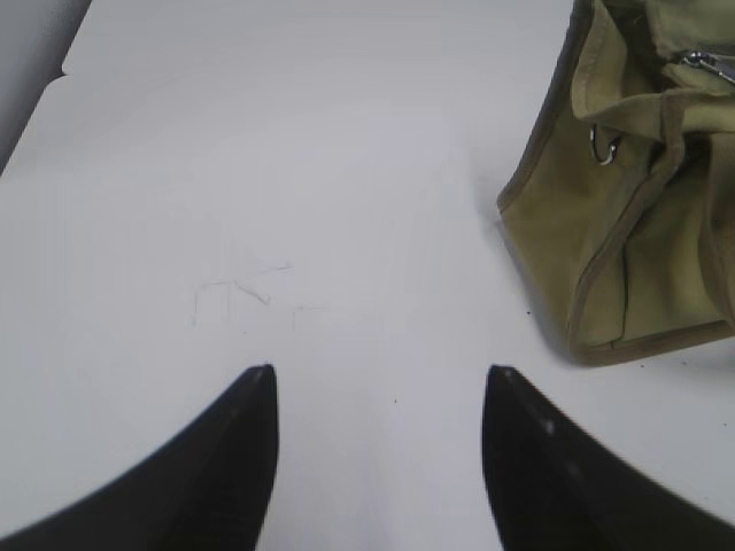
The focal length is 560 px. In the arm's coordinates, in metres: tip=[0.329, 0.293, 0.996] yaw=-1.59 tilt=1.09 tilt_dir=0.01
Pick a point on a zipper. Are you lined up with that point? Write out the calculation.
Zipper: pixel (708, 62)
Going straight down, the gripper lands: below the image
Gap right in the image ~ 0.155 m
Gap up in the image ~ 0.195 m
Image right, in the arm's axes = (cos(yaw), sin(yaw)) = (cos(-1.59), sin(-1.59)) = (-0.019, -1.000)
Image up, in the arm's axes = (-sin(yaw), cos(yaw)) = (1.000, -0.019)
Move = gap right * image right + gap up * image up = 0.155 * (-0.019, -1.000) + 0.195 * (1.000, -0.019) = (0.192, -0.159) m
Target = tip + move = (0.329, 0.293) + (0.192, -0.159) = (0.521, 0.134) m
Length of the move = sqrt(0.192**2 + (-0.159)**2) = 0.249 m
Lined up (within 0.02 m)? 0.249 >= 0.02, so no
